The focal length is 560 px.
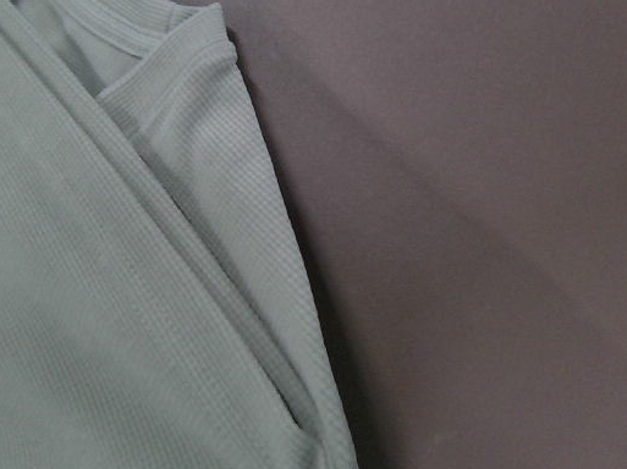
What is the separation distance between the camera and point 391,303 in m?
0.21

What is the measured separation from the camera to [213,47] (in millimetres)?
210

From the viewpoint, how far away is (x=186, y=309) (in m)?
0.19

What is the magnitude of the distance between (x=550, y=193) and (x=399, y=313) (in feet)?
0.22

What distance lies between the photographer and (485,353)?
0.663 ft

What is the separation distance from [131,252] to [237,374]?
0.193 ft

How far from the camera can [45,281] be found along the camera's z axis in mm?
214

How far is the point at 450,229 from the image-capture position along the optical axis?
8.04 inches

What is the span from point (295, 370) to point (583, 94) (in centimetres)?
13.7

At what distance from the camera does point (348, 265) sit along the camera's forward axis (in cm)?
20.9

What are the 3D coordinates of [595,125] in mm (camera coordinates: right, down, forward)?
(98, -38, 198)

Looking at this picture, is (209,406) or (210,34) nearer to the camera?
(209,406)

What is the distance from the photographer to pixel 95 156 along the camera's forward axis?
20.9 cm

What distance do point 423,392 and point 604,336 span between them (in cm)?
6.4

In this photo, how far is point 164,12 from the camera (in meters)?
0.22

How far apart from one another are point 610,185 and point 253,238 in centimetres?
12.3

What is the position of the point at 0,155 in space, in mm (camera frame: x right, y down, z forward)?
(-126, -32, 222)

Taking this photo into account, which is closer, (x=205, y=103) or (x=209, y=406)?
(x=209, y=406)

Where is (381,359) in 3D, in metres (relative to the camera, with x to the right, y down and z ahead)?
(0.025, 0.045, 0.207)

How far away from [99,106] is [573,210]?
178 mm
